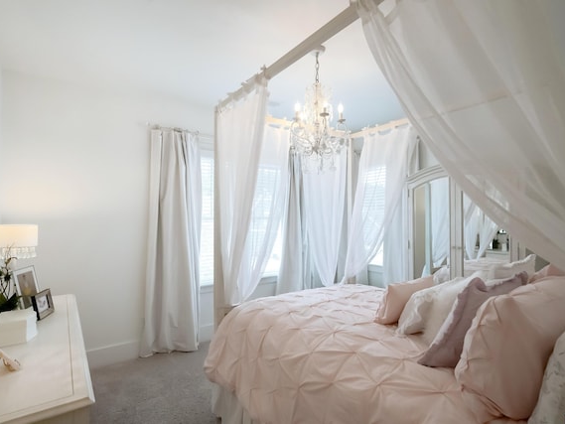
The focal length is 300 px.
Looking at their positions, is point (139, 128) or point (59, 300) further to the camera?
point (139, 128)

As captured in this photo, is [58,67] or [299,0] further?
[58,67]

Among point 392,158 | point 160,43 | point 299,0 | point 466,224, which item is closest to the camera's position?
point 299,0

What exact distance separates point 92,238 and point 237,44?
229cm

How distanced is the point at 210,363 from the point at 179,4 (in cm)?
232

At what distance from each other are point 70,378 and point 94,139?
8.25 ft

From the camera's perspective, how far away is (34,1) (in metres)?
1.81

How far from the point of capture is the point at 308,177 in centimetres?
365

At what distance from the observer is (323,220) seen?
3.59 metres

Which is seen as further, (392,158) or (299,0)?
(392,158)

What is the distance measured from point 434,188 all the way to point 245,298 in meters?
2.10

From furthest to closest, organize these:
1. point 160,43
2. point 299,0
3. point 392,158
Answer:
1. point 392,158
2. point 160,43
3. point 299,0

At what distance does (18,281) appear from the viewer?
2046 mm

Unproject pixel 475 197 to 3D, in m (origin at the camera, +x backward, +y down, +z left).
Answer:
(-1.02, -0.05, -0.63)

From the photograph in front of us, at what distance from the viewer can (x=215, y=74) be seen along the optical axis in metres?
2.78

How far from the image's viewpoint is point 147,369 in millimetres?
2883

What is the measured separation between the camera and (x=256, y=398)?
5.42ft

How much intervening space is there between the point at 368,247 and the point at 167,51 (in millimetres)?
2673

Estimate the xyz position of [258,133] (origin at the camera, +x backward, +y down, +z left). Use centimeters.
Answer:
(-208, -54, 17)

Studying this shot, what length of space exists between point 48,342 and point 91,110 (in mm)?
2326

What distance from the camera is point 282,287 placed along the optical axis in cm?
402

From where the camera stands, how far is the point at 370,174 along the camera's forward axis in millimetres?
3377

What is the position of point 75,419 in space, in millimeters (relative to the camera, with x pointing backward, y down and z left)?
(-1026, 719, 716)
